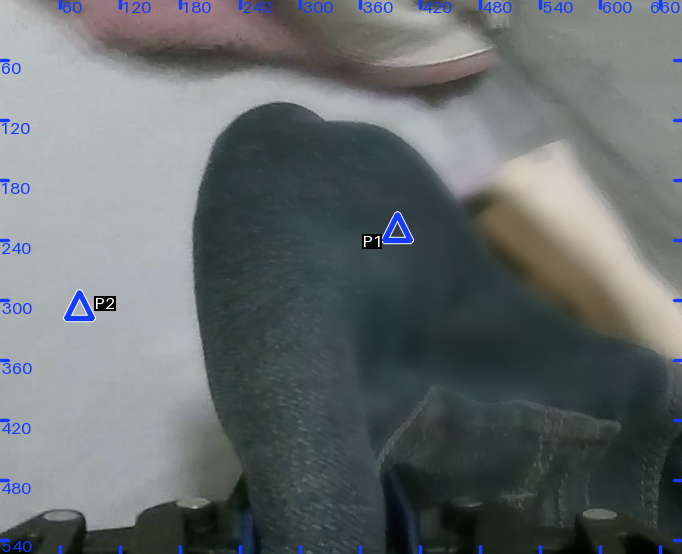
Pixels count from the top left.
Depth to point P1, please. 0.154 meters
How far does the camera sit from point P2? 0.337 meters
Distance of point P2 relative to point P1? 0.250 meters
